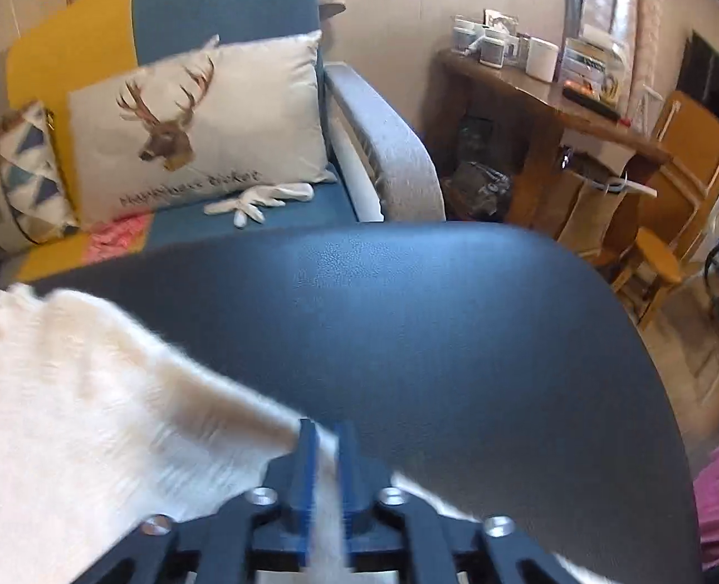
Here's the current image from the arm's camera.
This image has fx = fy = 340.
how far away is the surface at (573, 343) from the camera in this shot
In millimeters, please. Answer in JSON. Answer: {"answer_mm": 184}
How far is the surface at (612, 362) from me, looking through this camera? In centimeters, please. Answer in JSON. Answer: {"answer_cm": 18}
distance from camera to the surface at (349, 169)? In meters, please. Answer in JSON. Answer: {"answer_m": 0.67}
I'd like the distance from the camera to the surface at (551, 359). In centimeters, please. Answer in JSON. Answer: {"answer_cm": 17}
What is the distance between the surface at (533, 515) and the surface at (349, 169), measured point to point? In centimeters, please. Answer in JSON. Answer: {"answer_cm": 66}
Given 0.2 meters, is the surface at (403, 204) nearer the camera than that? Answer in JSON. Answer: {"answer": false}
